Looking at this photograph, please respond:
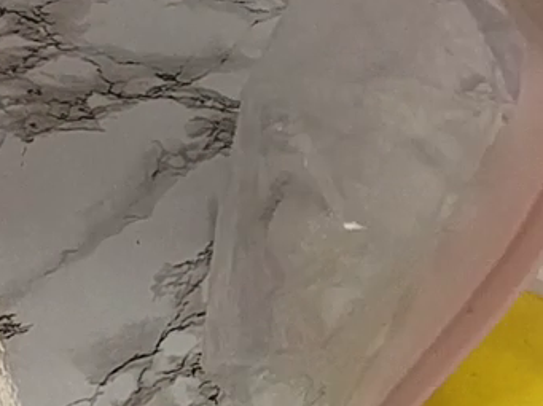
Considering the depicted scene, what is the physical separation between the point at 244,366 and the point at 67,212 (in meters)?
0.130

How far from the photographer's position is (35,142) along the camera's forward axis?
27.7cm

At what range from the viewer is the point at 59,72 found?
29.8 centimetres

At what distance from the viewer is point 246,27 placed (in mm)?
390

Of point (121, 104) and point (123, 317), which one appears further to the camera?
point (121, 104)

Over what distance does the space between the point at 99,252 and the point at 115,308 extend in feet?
0.101

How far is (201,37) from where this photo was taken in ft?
1.195

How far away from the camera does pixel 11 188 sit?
0.263 metres

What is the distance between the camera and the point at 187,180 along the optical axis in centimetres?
32.2

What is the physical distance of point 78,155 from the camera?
0.289 m

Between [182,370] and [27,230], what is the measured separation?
0.110 metres

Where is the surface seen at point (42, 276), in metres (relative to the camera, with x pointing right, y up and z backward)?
(-0.117, -0.038, -0.257)

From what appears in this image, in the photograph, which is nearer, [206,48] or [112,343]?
[112,343]

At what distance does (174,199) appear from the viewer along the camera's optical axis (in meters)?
0.313

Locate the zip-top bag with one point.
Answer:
[362, 171]

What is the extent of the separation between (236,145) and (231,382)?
0.152 metres

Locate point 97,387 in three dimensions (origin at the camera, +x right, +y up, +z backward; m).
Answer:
(-0.089, -0.093, -0.252)

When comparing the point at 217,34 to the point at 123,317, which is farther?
the point at 217,34
